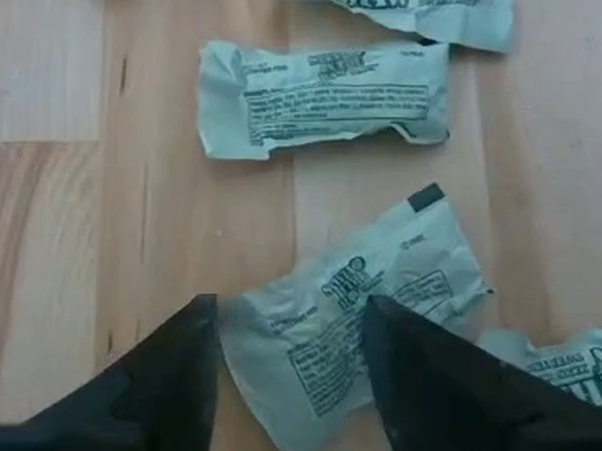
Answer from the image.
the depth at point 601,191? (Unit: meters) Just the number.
0.124
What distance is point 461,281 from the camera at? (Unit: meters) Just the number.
0.116
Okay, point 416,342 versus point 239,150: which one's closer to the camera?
point 416,342
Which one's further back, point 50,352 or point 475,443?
point 50,352
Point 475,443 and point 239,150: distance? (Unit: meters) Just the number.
0.072
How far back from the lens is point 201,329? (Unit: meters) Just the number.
0.086
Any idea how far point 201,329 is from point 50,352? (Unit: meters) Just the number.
0.041
